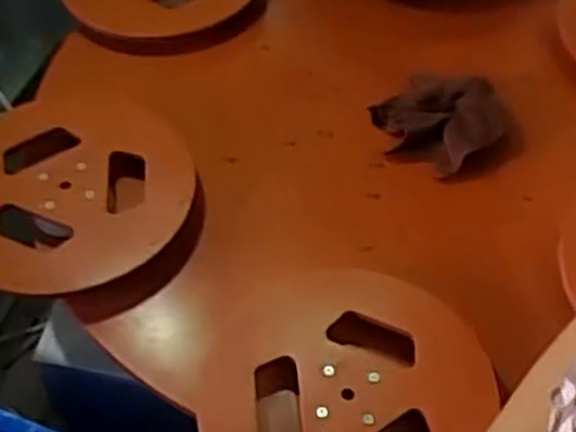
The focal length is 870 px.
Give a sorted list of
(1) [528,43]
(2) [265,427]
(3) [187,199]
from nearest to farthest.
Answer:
1. (2) [265,427]
2. (3) [187,199]
3. (1) [528,43]

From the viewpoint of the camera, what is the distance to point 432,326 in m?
0.802

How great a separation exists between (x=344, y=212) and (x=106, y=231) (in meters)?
0.253

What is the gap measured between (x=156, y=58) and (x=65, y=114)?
14.2 cm

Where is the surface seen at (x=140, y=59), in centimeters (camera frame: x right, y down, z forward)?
(-17.3, -18.4, 103.3)

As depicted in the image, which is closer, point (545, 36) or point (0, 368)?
point (545, 36)

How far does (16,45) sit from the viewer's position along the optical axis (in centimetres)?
117.8

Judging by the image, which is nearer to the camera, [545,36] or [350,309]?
[350,309]

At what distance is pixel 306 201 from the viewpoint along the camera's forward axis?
3.140 feet

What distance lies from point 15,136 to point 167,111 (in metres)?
0.166

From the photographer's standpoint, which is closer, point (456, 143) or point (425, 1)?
point (456, 143)

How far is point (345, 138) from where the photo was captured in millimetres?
995

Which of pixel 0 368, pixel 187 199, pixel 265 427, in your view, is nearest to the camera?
pixel 265 427

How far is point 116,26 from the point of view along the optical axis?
1.042 m

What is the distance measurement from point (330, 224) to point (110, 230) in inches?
9.14

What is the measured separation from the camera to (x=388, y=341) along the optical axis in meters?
0.822

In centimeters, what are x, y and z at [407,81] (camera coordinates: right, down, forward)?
(14.0, -15.7, 101.1)

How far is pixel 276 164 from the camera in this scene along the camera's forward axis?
98.5cm

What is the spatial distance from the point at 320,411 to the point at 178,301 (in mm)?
199

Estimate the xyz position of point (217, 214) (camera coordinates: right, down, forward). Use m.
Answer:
(-0.076, -0.002, 0.945)

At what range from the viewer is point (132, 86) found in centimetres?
100.6

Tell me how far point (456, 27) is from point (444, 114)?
140 mm

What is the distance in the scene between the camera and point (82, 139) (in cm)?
94.3
